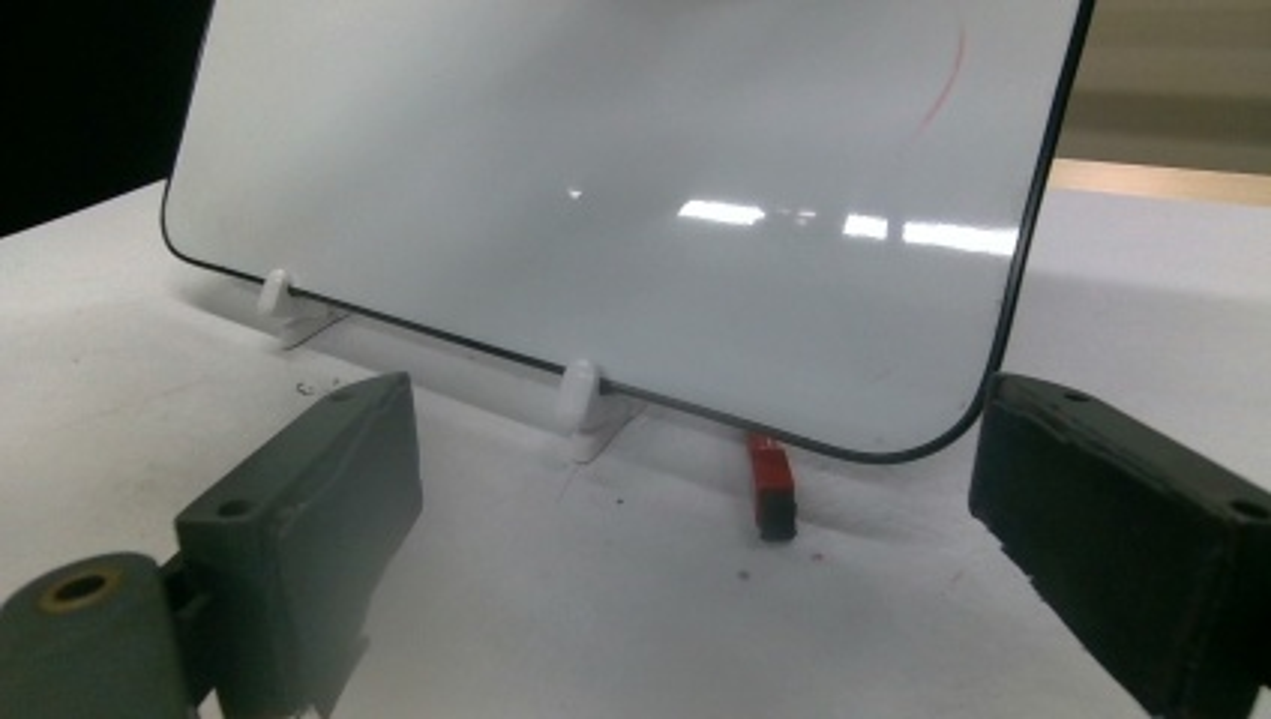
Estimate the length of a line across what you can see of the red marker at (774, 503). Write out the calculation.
Real size ≈ 3.0 cm
Edges: (768, 439), (778, 541)
Apparent size = sqrt((778 - 768)^2 + (541 - 439)^2) = 102 px
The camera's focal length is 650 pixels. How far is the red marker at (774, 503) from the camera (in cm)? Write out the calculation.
Depth = focal length * real size / apparent size = 650 * 3.0 / 102 = 19.1 cm
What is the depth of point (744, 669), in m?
0.161
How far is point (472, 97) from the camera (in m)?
0.249
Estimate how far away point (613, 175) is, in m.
0.218
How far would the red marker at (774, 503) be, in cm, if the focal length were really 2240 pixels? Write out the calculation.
Depth = focal length * real size / apparent size = 2240 * 3.0 / 102 = 65.9 cm
